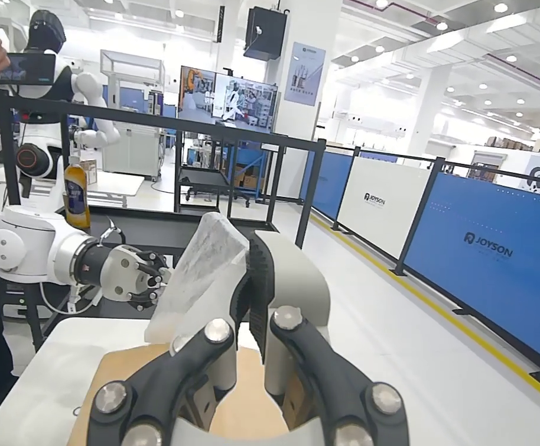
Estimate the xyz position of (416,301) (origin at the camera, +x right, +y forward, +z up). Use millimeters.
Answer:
(1194, 2365, -676)

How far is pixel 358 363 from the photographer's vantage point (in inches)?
60.06

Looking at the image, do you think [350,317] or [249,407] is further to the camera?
[350,317]

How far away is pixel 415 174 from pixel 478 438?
214.9 cm

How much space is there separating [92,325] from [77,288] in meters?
0.332

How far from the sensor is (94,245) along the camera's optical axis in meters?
0.372

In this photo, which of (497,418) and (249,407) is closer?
(249,407)

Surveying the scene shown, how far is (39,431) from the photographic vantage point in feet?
1.312

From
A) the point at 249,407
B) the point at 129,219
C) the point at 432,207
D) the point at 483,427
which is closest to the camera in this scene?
the point at 249,407

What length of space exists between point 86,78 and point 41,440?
1.554 meters

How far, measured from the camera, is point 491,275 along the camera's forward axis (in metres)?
2.088

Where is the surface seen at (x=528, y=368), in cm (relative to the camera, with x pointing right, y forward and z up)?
(168.0, 179.6, -94.8)

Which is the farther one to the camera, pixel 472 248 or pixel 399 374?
pixel 472 248

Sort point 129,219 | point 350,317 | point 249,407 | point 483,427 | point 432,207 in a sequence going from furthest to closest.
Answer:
point 432,207
point 350,317
point 483,427
point 129,219
point 249,407

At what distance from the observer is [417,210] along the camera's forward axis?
273.1 cm

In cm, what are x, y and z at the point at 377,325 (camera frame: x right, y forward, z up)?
(70.1, 190.2, -71.1)

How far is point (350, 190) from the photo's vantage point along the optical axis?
3.711m

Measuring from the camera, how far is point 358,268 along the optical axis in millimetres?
2735

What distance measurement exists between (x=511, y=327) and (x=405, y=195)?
1.398 m

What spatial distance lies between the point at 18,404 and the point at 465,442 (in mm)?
1634

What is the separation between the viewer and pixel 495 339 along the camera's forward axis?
2.053m

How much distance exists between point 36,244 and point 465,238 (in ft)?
8.788

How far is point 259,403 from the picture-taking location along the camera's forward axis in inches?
13.82
